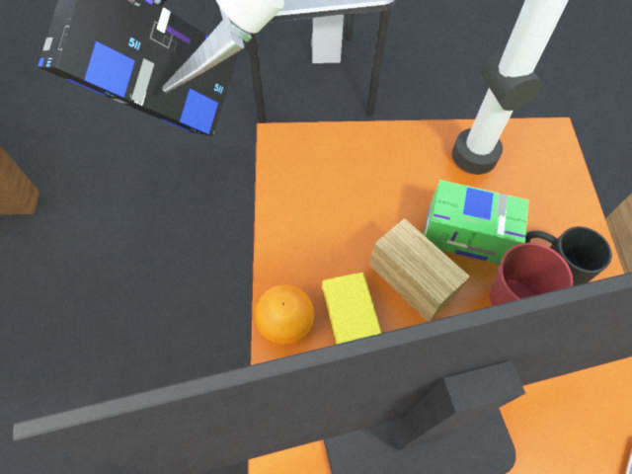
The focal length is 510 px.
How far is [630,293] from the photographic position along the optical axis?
11.39 inches

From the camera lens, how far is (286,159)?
0.815m

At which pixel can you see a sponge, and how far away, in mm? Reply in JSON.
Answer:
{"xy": [350, 308], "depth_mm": 666}

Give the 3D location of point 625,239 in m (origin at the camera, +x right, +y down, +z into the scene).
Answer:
(0.689, 0.005, 1.134)

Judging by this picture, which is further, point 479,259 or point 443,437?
point 479,259

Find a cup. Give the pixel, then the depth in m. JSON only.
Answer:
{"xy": [529, 274], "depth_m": 0.694}

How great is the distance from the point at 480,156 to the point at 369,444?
1.475 feet

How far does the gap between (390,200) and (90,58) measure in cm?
47.8

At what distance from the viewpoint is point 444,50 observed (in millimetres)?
1945

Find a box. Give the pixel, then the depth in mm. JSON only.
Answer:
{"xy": [136, 59], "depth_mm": 450}

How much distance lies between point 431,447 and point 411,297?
187 mm

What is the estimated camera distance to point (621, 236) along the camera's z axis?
114.7 centimetres

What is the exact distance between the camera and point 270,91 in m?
1.837

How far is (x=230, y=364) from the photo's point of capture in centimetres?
137.1

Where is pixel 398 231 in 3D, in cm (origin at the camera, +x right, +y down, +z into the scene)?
(10.9, -0.7, 67.5)

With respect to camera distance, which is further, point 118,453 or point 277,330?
point 277,330

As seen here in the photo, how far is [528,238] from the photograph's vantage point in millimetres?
699

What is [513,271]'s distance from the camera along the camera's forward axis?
699 mm

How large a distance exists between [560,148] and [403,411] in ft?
1.815

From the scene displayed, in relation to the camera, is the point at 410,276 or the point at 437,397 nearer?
the point at 437,397
